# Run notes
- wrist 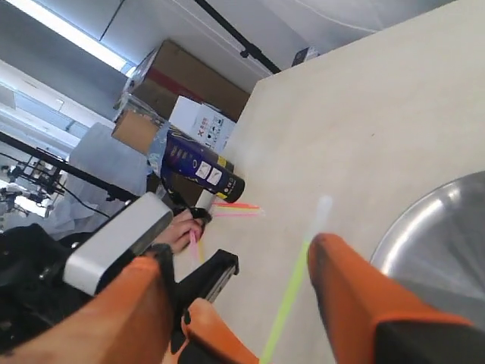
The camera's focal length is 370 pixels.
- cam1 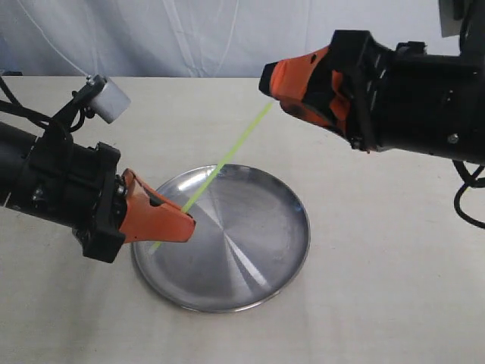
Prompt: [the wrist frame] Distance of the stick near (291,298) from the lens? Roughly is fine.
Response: 19in

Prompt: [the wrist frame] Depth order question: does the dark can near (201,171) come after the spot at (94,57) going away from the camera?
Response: no

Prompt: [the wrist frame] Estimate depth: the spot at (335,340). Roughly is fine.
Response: 4in

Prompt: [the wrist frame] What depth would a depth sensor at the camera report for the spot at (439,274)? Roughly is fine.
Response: 14in

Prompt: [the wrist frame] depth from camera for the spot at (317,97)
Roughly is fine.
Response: 26in

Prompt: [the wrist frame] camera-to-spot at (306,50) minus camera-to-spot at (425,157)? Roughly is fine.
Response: 28in

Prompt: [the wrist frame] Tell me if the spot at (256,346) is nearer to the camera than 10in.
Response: no

